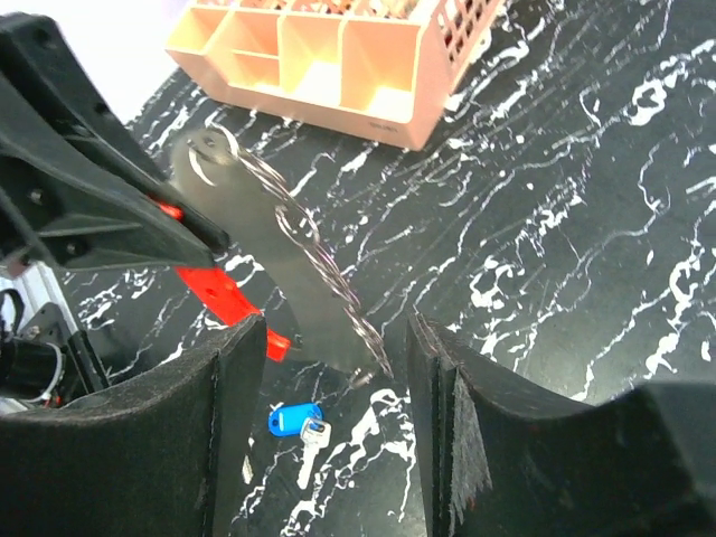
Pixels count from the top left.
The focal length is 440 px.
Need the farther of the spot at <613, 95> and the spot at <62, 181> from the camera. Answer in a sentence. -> Looking at the spot at <613, 95> and the spot at <62, 181>, the one further back is the spot at <613, 95>.
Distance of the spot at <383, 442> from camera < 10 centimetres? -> no
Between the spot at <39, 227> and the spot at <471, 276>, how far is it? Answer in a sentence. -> The Euclidean distance from the spot at <471, 276> to the spot at <39, 227> measures 28 centimetres.
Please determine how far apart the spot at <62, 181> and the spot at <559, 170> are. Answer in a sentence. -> Measured point to point, the spot at <62, 181> and the spot at <559, 170> are 34 centimetres apart.
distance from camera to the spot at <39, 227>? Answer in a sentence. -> Along the camera's viewing axis, the spot at <39, 227> is 20 centimetres out.
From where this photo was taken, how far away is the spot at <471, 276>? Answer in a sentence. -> The photo places the spot at <471, 276> at a depth of 35 centimetres.
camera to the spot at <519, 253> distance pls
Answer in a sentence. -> The distance between the lens and the spot at <519, 253> is 34 centimetres.
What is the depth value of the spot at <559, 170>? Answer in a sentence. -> The spot at <559, 170> is at a depth of 35 centimetres.
